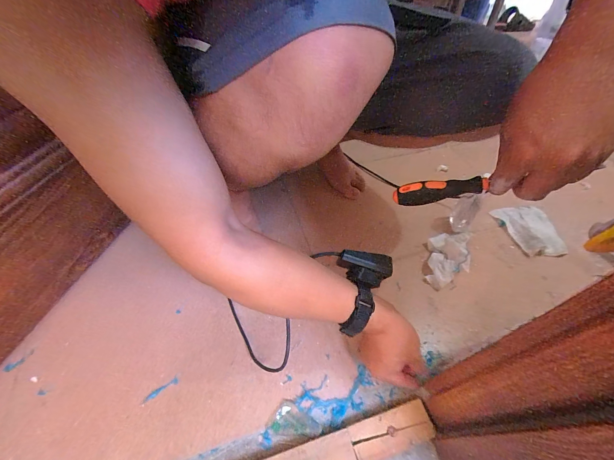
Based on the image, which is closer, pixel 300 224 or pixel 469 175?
pixel 300 224

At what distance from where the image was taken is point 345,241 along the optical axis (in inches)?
23.11

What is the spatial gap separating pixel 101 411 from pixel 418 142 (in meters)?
0.616

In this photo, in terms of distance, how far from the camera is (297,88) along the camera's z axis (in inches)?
6.62

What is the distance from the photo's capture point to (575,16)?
0.206m

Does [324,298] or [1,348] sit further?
[1,348]

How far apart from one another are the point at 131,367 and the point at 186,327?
0.091 m

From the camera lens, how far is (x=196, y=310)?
0.476m

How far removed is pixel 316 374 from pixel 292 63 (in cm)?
40.6

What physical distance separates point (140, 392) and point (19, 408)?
0.158 m

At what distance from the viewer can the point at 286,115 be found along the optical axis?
0.181 m

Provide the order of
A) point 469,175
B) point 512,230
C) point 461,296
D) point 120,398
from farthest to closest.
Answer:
1. point 469,175
2. point 512,230
3. point 461,296
4. point 120,398

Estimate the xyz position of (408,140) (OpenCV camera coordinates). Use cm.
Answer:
(16.3, -14.4, 43.6)

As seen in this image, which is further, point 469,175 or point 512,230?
point 469,175

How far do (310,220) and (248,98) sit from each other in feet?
1.394

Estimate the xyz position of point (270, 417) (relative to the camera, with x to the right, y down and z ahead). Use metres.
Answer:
(-0.051, 0.262, 0.379)

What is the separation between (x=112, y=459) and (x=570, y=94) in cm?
61.9

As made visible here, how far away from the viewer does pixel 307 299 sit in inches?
11.99

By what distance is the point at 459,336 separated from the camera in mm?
473

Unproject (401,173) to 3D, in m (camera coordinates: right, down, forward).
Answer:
(0.258, -0.154, 0.741)

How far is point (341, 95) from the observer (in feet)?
0.579

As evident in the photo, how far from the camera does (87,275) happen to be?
0.503 m

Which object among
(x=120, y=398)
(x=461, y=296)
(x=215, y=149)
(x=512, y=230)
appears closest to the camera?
(x=215, y=149)
